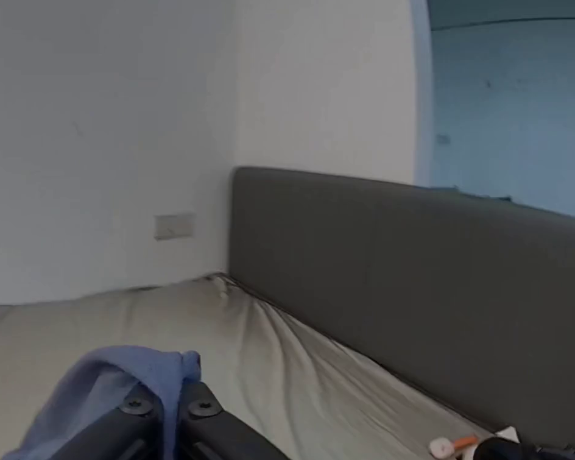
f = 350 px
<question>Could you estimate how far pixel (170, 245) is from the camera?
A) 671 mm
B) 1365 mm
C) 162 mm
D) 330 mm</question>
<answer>B</answer>
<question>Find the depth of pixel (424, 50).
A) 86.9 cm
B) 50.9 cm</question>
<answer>A</answer>
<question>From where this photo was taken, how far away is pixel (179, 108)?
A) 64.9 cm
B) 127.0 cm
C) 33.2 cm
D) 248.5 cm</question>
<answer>B</answer>
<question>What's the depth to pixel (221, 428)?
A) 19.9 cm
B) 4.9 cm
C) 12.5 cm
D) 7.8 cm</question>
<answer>D</answer>
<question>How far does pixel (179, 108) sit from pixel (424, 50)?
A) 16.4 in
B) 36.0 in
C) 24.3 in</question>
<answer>B</answer>
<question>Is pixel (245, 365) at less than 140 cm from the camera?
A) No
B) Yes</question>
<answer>B</answer>
